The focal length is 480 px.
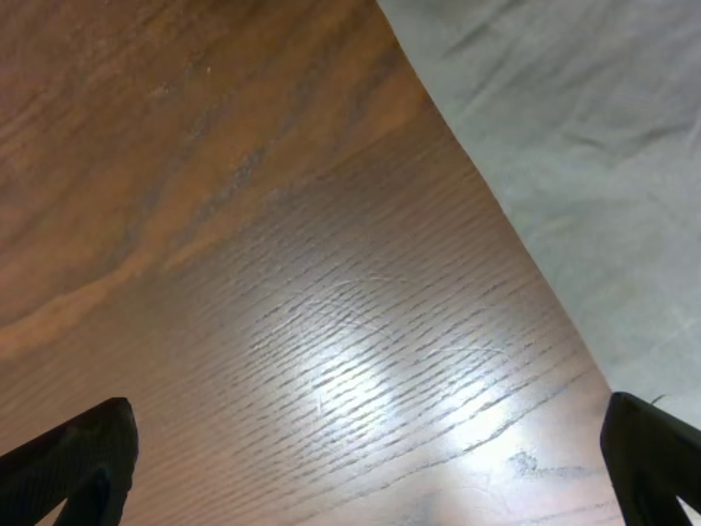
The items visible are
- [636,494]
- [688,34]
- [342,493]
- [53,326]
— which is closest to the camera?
[636,494]

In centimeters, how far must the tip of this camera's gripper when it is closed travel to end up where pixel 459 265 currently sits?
13.4

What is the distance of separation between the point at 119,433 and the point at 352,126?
0.480ft

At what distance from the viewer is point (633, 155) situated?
195 mm

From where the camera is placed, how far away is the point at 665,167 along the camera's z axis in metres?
0.196

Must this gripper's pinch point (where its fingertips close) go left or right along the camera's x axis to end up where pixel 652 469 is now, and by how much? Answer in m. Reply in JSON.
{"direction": "right", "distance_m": 0.048}

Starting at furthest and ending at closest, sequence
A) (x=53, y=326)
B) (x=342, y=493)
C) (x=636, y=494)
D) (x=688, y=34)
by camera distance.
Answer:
(x=342, y=493) → (x=53, y=326) → (x=688, y=34) → (x=636, y=494)

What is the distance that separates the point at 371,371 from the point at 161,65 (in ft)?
0.548

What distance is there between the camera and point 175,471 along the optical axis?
26.5 cm

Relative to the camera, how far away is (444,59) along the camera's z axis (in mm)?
188

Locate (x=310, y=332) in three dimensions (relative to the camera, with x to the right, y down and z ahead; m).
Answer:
(-0.019, 0.034, 0.231)

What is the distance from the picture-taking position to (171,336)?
0.237m

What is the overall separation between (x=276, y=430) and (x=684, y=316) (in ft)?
0.686

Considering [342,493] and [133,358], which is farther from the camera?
[342,493]

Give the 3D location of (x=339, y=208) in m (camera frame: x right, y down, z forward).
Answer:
(-0.005, -0.024, 0.210)

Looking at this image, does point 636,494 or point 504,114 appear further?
point 504,114

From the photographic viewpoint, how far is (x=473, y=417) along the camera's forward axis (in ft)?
0.794

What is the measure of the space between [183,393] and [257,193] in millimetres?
114

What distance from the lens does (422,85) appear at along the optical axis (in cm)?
19.2

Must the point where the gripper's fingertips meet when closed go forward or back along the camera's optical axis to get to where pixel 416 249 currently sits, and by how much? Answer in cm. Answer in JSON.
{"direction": "forward", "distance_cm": 12.0}

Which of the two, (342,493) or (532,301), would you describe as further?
(342,493)

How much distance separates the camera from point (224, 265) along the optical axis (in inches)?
8.77

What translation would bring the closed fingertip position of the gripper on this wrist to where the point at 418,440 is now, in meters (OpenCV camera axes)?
(0.033, 0.059, 0.154)

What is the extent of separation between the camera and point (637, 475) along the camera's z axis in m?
0.081

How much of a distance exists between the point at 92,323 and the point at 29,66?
0.118 metres

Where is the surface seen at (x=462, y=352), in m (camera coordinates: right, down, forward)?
(0.055, 0.044, 0.230)

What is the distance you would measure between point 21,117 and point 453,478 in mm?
272
